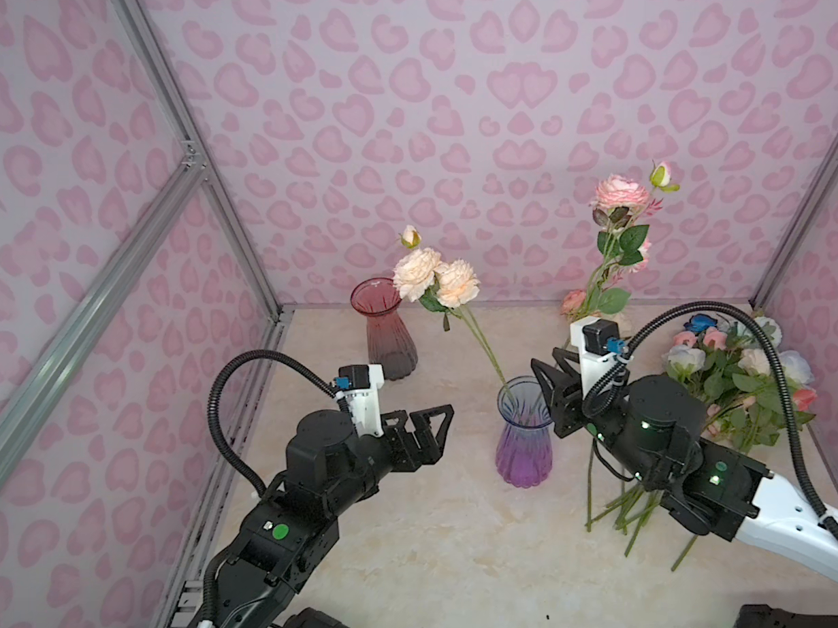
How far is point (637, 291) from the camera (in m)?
1.259
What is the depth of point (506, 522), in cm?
89.4
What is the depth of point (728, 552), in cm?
85.7
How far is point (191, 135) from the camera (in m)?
0.909
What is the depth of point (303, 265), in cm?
118.0
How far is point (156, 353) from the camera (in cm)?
87.6
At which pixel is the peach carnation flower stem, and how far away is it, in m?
(444, 288), 0.705 m
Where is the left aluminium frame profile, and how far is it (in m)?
(197, 173), 0.907 m
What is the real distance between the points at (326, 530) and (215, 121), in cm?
79.3
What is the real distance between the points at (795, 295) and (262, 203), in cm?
117.5
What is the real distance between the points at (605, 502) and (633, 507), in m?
0.049
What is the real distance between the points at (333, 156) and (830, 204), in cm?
98.1
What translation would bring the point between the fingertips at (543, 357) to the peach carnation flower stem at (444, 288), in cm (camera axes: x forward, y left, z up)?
3.7, 13.4, 9.5
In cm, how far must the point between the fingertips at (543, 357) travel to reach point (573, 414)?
10.7
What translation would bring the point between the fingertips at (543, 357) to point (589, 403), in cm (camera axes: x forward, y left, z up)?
-12.6, -3.6, -4.7
